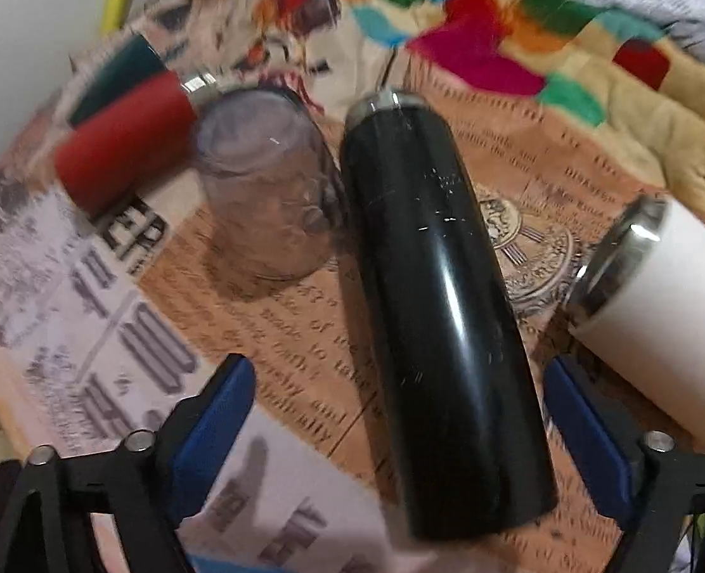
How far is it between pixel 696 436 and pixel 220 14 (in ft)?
2.477

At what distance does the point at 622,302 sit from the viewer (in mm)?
127

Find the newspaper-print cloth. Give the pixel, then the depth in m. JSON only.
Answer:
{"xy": [111, 338], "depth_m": 0.209}

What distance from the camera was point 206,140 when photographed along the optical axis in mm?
152

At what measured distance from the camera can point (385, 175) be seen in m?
0.162

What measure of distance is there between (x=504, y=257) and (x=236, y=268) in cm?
15.2

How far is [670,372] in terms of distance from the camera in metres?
0.124

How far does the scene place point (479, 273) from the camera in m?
0.143

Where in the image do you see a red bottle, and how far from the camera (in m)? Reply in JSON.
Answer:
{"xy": [123, 148], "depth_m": 0.212}

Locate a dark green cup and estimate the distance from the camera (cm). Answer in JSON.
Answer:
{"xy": [115, 75], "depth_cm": 21.9}

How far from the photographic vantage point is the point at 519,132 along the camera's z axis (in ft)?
1.069

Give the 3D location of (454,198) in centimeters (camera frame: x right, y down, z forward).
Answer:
(4.2, -3.7, 15.6)

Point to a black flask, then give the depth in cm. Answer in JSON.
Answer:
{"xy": [440, 307], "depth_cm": 13.8}

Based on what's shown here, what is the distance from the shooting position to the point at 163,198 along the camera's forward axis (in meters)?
0.244

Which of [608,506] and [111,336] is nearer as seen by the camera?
[608,506]

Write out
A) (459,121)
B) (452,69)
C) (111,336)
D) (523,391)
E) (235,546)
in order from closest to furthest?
(523,391) → (235,546) → (111,336) → (459,121) → (452,69)

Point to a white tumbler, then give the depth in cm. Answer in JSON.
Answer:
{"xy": [701, 319], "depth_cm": 10.8}

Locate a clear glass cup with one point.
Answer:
[265, 192]

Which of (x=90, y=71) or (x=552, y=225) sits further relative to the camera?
(x=90, y=71)

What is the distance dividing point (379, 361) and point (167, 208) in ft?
0.591

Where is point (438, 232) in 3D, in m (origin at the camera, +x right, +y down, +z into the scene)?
(0.033, -0.021, 0.149)

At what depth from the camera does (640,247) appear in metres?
0.122

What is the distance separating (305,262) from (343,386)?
0.219 ft
